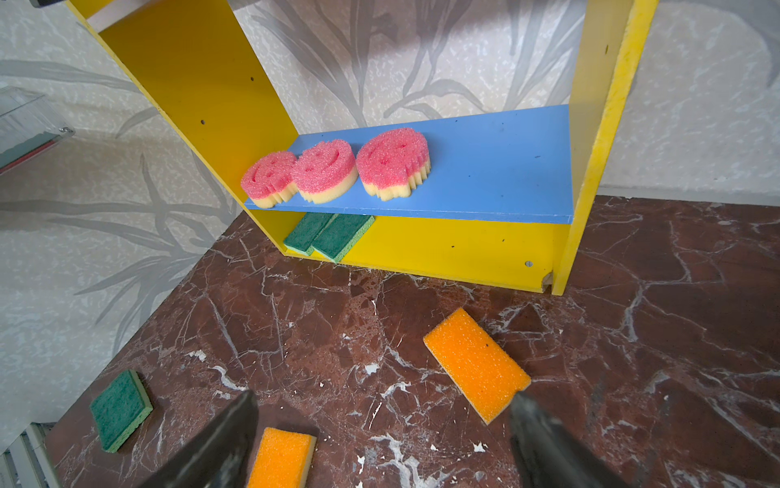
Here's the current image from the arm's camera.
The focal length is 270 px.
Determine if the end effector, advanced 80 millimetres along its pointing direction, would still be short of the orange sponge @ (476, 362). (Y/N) Y
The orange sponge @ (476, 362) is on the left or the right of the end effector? right
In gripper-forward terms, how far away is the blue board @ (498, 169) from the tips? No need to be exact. 28 centimetres
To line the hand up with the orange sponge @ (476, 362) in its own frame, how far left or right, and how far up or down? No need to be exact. 12 centimetres to the right and 19 centimetres down
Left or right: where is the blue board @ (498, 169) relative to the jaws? right
